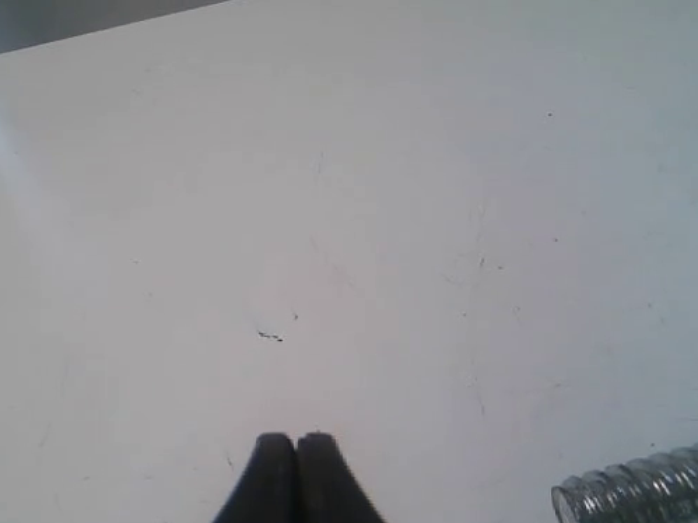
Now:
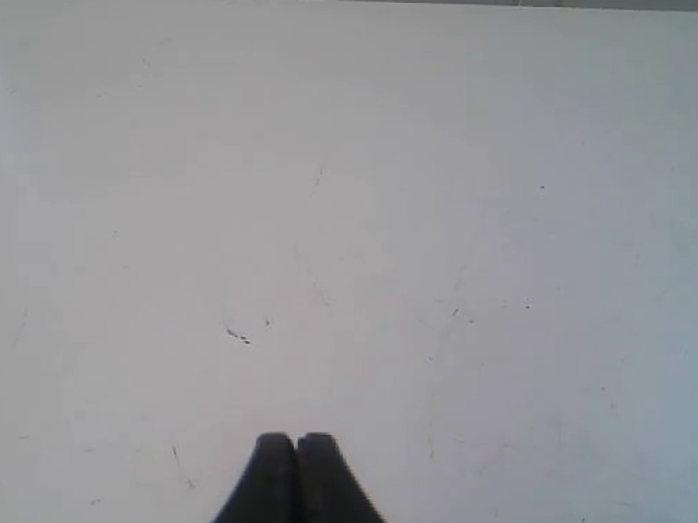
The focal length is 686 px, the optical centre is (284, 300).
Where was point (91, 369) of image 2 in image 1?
[134, 400]
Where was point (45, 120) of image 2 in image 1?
[48, 171]
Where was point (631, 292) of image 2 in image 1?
[660, 200]
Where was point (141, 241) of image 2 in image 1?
[159, 265]
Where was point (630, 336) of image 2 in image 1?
[666, 245]
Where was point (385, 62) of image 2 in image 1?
[364, 30]
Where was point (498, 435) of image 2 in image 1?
[547, 377]
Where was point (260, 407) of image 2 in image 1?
[302, 401]
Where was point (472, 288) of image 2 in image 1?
[493, 235]
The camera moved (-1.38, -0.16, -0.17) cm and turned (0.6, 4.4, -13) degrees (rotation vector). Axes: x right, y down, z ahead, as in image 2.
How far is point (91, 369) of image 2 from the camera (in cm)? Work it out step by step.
Same point in image 1: (134, 400)
Lens distortion: small
Corrected for the turn = (134, 400) rotated by (-0.6, -4.4, 13) degrees = (58, 366)
Shift in x = 58 − 91 = -33 px
Pixels from centre = 58 − 284 = -226 px
Depth = (focal length × move right − pixels from centre × move ahead) / shift = (686 × (-1.38) − (-226) × (-0.17)) / (-33) = (-946.68 − 38.42) / (-33) = -985.1 / (-33) = 29.9 cm
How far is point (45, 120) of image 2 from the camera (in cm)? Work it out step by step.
Same point in image 1: (48, 171)
Lens distortion: small
Corrected for the turn = (48, 171) rotated by (-0.6, -4.4, 13) degrees = (24, 118)
Shift in x = 24 − 45 = -21 px
Pixels from centre = 24 − 284 = -260 px
Depth = (focal length × move right − pixels from centre × move ahead) / shift = (686 × (-1.38) − (-260) × (-0.17)) / (-21) = (-946.68 − 44.2) / (-21) = -990.88 / (-21) = 47.2 cm
